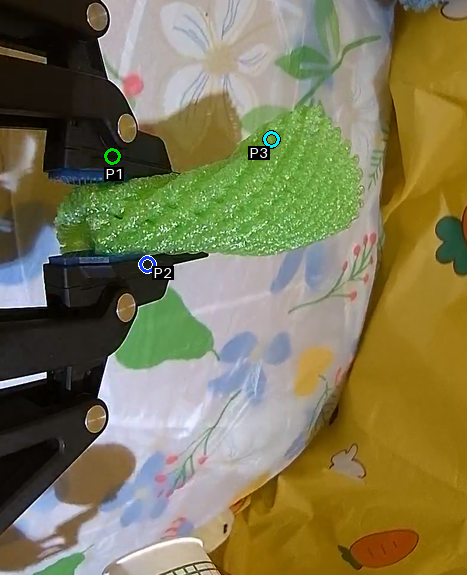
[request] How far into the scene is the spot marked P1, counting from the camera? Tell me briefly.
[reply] Approximately 0.077 meters.
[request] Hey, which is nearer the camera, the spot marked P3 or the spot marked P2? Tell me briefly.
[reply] The spot marked P2, I think.
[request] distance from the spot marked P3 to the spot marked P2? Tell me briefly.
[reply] Estimated: 0.059 meters.
